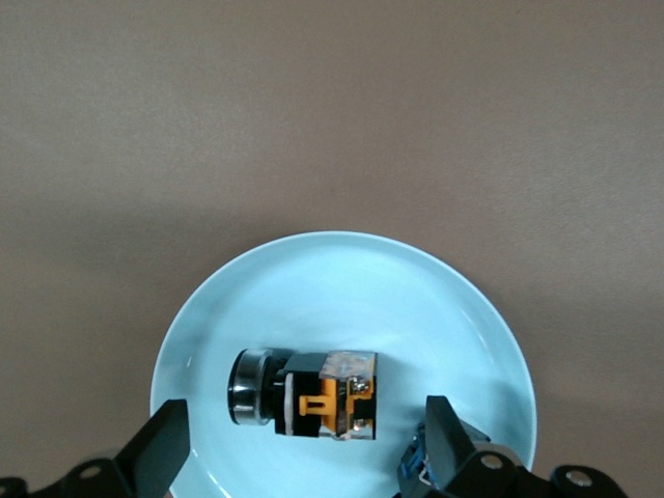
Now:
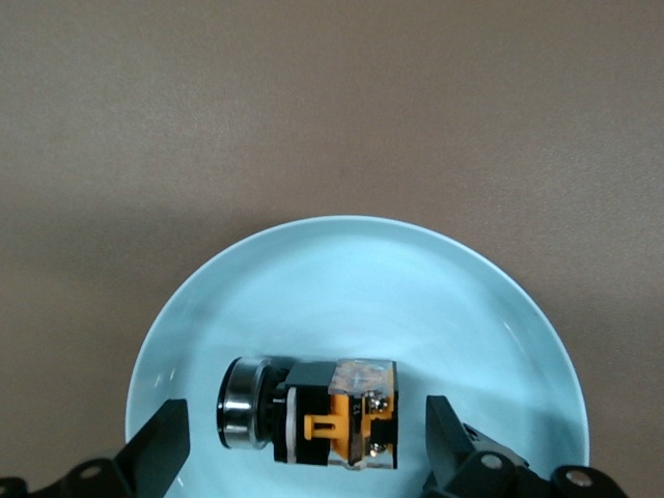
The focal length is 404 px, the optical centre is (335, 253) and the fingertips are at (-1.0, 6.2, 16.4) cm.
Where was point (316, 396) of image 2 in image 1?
[309, 380]
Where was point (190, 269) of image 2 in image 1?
[203, 274]
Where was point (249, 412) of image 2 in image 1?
[254, 393]
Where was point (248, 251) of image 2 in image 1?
[252, 260]
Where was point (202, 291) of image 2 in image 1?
[214, 294]
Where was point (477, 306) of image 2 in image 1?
[447, 307]
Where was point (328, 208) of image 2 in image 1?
[320, 222]
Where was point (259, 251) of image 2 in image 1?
[262, 260]
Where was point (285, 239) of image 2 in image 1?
[284, 250]
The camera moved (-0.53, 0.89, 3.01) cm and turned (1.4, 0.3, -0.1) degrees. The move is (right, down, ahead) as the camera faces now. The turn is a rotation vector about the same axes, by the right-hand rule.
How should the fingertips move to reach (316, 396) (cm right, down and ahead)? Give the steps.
In image 1: (309, 380)
Lens distortion: small, but the point shifts too little to triangulate reliably
Estimated depth ≈ 14.3 cm
Right of the camera = (x − centre x) × depth / focal length = (316 − 335) × 14.3 / 404 = -0.7 cm
Down from the camera = (y − centre y) × depth / focal length = (396 − 253) × 14.3 / 404 = 5.1 cm
From the fingertips = (right, down, depth) − fingertips = (-0.7, 5.1, 14.3) − (-1.0, 6.2, 16.4) = (0.3, -1.1, -2.1) cm
Would the fingertips close on that exact spot? maybe
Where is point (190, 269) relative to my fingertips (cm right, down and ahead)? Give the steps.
In image 1: (203, 274)
Lens distortion: small
Without the rotation = (203, 274) rotated by (-1.4, -0.3, 0.1) degrees = (200, 284)
Parallax in y = 284 − 269 = 15 px
Pixels from centre = 284 − 253 = 31 px
Depth = (focal length × move down − pixels from centre × move ahead) / parallax = (404 × 0.89 − 31 × 3.01) / 15 = (359.56 − 93.31) / 15 = 266.25 / 15 = 17.8 cm
Right of the camera = (x − centre x) × depth / focal length = (190 − 335) × 17.8 / 404 = -6.4 cm
Down from the camera = (y − centre y) × depth / focal length = (269 − 253) × 17.8 / 404 = 0.7 cm
From the fingertips = (right, down, depth) − fingertips = (-6.4, 0.7, 17.8) − (-1.0, 6.2, 16.4) = (-5.4, -5.5, 1.4) cm
Would the fingertips close on that exact spot? no
